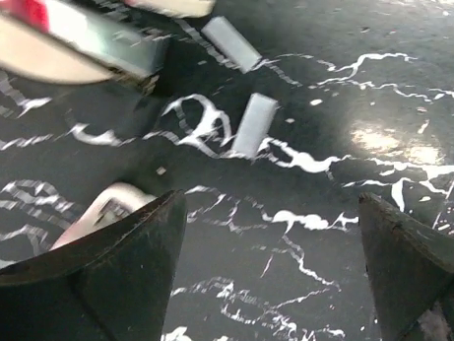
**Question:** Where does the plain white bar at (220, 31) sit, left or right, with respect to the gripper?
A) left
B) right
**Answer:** A

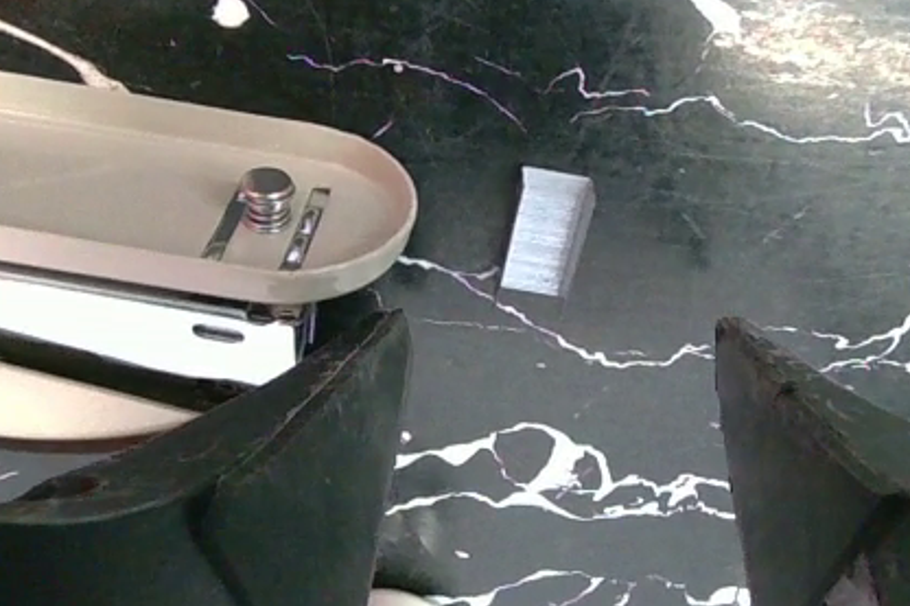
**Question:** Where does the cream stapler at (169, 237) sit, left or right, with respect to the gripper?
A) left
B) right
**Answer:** A

